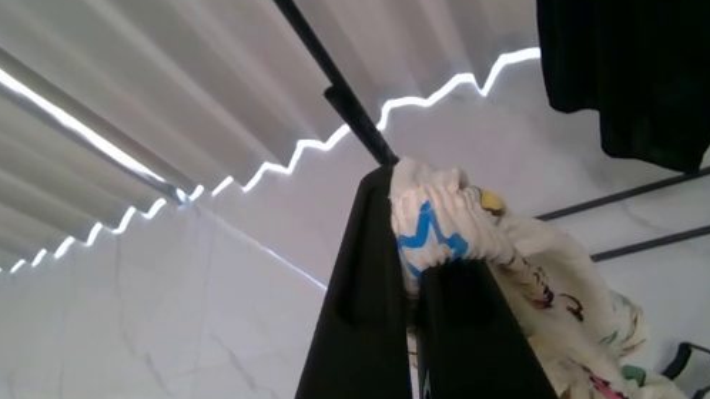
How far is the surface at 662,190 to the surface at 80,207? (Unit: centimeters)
199.7 centimeters
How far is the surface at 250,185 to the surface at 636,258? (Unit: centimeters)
125.5 centimeters
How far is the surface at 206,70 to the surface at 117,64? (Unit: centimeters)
24.2 centimeters
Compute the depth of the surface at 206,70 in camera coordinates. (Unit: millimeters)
1372 millimeters
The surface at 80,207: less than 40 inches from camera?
nope
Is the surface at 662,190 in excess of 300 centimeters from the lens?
nope
